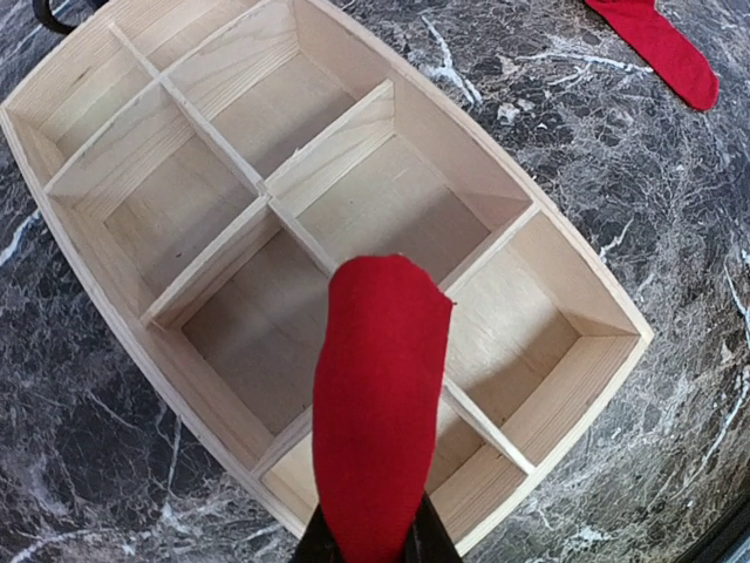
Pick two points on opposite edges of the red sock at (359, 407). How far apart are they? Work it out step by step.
Real size ≈ 2.6 cm
Edges: (313, 402), (436, 416)
Size in pixels = √((436 - 313)² + (416 - 402)²) = 124 px
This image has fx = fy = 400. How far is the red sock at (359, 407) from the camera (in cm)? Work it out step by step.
Distance from the camera = focal length × real size / size in pixels = 400 × 2.6 / 124 = 8.4 cm
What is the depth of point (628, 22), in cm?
22.0
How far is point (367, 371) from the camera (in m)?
0.08
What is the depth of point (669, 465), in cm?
18.8
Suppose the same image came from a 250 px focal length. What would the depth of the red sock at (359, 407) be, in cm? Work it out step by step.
Distance from the camera = focal length × real size / size in pixels = 250 × 2.6 / 124 = 5.2 cm
